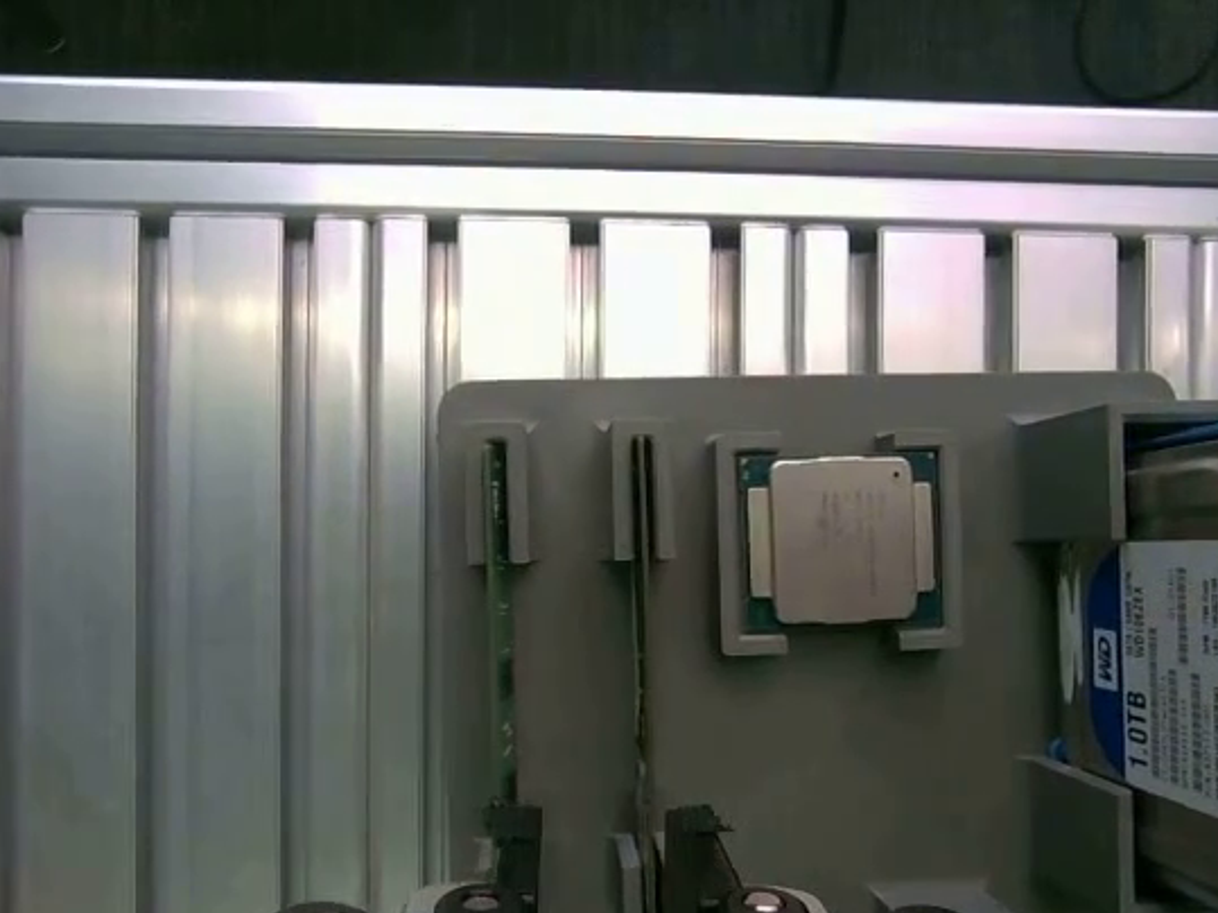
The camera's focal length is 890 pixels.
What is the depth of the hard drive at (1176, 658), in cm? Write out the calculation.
Physical span ~ 10.2 cm
Opposite edges: (1176, 441), (1176, 891)
Span in pixels = 891 - 441 = 450 px
Distance from the camera = focal length * physical span / span in pixels = 890 * 10.2 / 450 = 20.2 cm
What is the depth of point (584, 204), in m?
0.250
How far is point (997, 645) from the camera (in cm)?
24.7
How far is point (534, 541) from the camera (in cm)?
24.2
